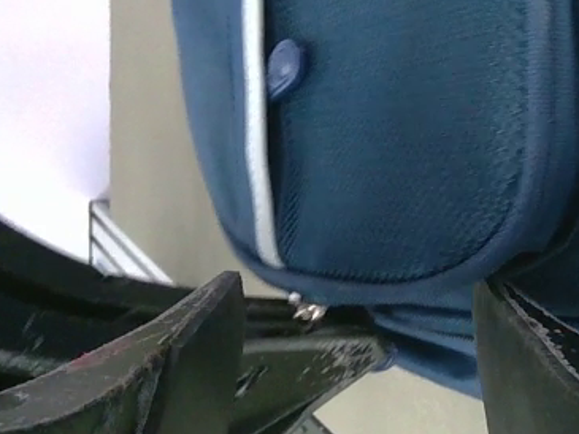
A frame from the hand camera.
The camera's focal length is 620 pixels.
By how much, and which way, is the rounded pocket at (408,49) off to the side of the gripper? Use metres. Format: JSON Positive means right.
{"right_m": 0.012}
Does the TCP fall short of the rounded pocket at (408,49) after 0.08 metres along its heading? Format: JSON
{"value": false}
